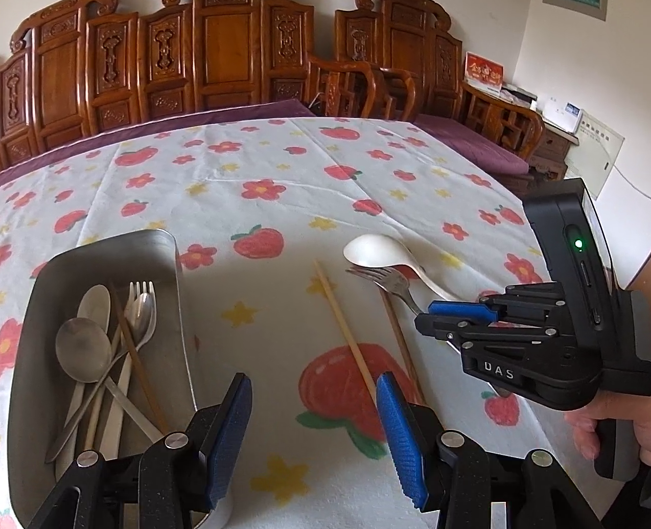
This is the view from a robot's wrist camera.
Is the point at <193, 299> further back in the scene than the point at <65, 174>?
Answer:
no
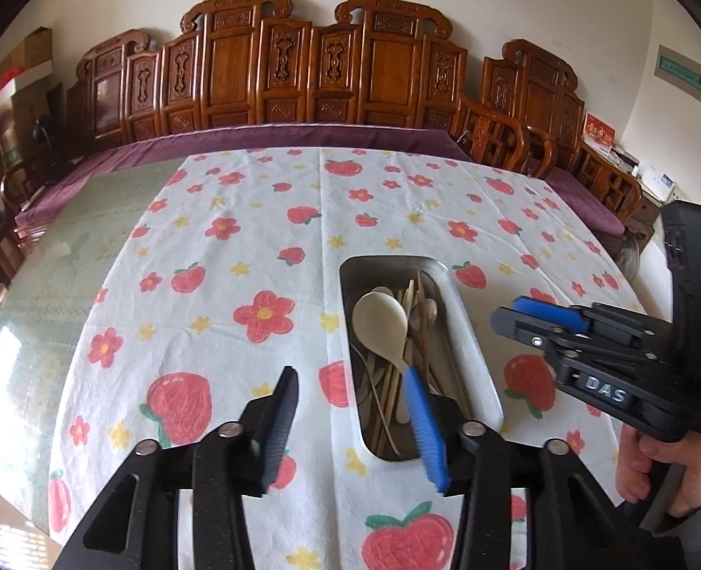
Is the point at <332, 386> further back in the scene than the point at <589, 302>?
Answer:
no
